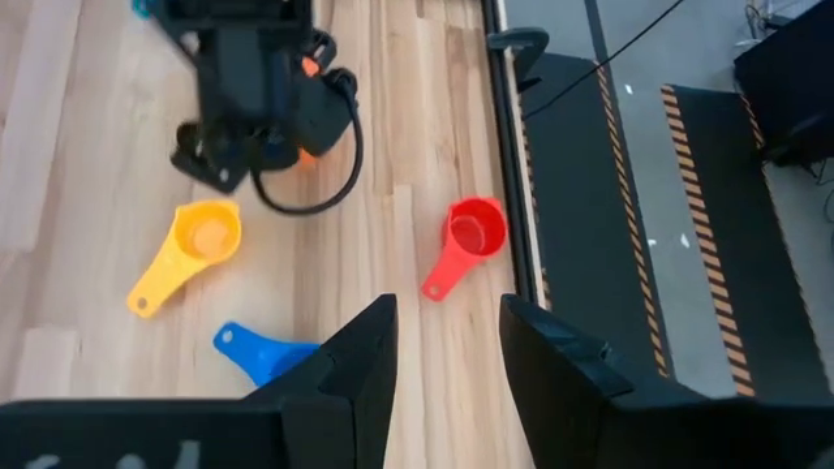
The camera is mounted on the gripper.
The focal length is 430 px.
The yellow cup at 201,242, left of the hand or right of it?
left
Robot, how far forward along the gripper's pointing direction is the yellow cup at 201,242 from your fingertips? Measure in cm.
about 32.3 cm
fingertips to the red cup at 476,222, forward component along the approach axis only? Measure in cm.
about 42.4 cm
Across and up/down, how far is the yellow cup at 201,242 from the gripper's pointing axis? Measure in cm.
23.8 cm to the left, then 10.9 cm down
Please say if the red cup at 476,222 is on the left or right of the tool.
right
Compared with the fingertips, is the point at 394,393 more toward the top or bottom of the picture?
bottom
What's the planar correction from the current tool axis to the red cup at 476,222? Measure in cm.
6.9 cm to the right, then 11.9 cm down
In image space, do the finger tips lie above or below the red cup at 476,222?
below
